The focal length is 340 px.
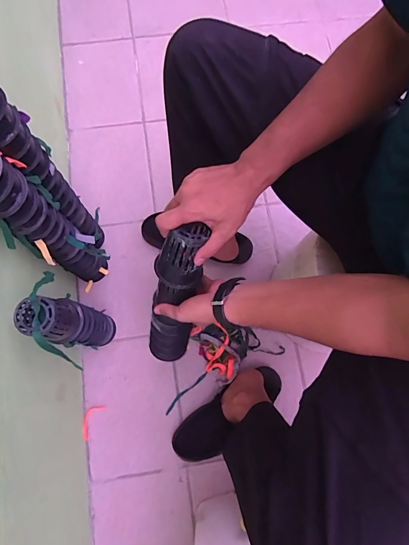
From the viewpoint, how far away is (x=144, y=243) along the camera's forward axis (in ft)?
2.854

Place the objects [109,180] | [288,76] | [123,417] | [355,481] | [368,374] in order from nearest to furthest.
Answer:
1. [355,481]
2. [368,374]
3. [288,76]
4. [123,417]
5. [109,180]

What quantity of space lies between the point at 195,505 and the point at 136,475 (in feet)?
0.467

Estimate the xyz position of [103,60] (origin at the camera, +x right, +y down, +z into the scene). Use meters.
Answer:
(-0.297, -0.626, 0.996)

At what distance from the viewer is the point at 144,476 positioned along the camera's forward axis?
744 mm

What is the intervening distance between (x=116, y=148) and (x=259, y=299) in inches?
27.52

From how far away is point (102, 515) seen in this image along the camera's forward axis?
718 millimetres

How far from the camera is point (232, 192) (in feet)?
1.379

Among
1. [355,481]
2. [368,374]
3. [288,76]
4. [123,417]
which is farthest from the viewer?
[123,417]

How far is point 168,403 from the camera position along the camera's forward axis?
0.779 m

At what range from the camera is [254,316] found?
439mm

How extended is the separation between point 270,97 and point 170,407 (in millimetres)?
655

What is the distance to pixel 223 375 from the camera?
2.559 ft

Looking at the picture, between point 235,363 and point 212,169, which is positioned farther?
point 235,363

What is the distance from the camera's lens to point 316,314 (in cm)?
37.7

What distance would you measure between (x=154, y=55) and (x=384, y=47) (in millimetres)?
841

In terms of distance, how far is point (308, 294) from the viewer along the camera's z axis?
0.395 m

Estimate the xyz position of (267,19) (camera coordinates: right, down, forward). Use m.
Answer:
(0.193, -0.777, 1.034)

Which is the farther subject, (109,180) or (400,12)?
(109,180)

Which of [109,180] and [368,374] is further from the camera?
[109,180]

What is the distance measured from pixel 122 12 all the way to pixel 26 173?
0.871 m

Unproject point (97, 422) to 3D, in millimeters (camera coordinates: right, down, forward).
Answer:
(-239, 337, 757)

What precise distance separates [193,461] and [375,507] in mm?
488
